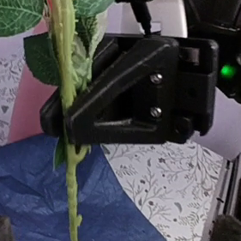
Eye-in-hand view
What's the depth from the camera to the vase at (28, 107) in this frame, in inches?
Approximately 18.3 inches.
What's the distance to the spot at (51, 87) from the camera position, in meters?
Somewhere near 0.438 meters.
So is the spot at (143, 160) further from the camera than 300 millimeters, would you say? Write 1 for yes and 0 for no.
1
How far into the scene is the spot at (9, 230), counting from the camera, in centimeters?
I'd say 9.7 centimeters.
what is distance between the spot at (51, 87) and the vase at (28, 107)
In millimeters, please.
That's roughly 60 millimeters.
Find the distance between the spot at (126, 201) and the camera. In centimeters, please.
Somewhere near 52.2 centimeters.
